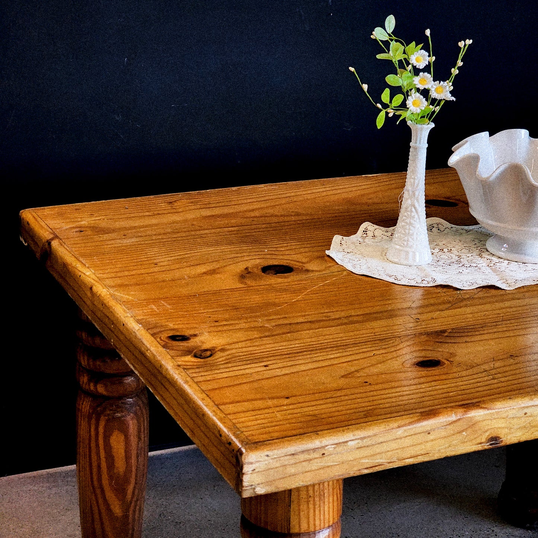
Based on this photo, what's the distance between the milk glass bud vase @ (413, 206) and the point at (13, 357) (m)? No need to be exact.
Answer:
1.0 meters.
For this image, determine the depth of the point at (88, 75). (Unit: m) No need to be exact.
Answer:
2.2 meters.
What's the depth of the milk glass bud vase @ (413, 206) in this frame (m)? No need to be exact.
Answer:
1.8 meters.
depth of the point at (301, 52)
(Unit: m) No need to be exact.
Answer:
2.3 meters.
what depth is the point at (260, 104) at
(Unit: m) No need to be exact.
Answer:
2.3 meters.
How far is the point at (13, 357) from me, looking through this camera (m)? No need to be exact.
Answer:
2.3 meters.
